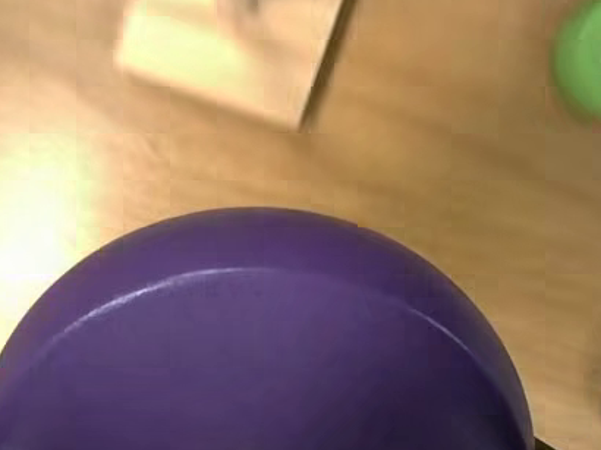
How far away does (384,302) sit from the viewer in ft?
0.210

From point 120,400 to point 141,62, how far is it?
7.97 inches

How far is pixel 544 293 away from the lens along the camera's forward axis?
28.8 centimetres

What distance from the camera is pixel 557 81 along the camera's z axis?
27.0 centimetres

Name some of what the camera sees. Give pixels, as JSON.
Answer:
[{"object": "purple ring", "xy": [249, 370]}]

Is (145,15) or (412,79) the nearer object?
(145,15)

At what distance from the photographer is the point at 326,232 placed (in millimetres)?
70

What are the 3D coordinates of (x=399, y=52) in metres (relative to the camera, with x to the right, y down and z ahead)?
(0.044, -0.078, 0.265)

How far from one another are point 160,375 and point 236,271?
0.049 feet

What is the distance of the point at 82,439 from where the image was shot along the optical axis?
6.4cm

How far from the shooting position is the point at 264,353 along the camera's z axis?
0.207 feet

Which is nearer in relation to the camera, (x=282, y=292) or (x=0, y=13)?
(x=282, y=292)

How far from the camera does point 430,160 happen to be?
10.79 inches

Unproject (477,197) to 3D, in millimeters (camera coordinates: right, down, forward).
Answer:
(83, -13, 278)

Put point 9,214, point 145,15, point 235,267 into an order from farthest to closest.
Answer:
point 9,214 > point 145,15 > point 235,267

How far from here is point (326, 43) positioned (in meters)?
0.244

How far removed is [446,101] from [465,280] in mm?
86

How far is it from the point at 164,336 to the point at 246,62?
7.80 inches
